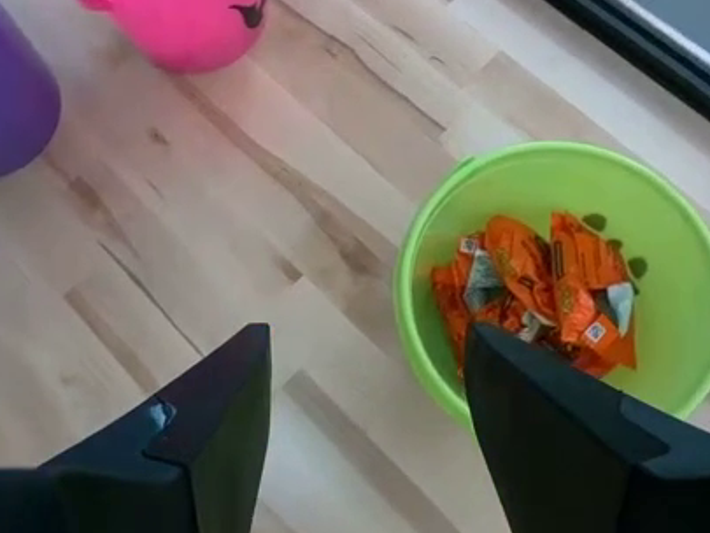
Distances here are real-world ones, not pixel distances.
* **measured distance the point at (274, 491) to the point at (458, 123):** 11.0 inches.
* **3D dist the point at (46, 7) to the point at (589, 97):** 17.0 inches.
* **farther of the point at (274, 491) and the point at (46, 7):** The point at (46, 7).
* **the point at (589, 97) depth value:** 16.1 inches.
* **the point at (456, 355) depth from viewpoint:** 14.1 inches.
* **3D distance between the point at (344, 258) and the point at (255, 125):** 4.8 inches.
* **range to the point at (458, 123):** 16.1 inches.
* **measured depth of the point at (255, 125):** 16.4 inches.
